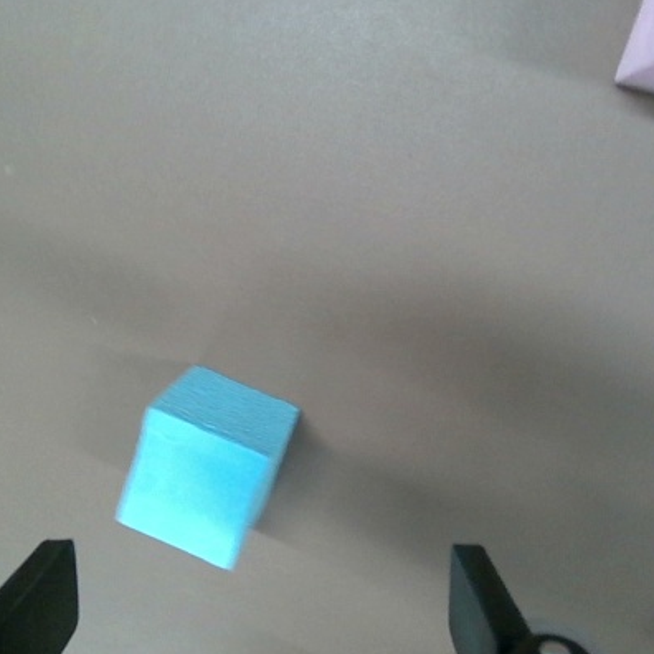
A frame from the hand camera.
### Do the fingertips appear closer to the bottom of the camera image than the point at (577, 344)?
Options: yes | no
yes

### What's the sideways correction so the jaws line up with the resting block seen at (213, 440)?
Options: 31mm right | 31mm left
31mm left

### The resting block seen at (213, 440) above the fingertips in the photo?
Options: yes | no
yes

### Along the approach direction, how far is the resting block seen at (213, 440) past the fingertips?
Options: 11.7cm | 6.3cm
11.7cm

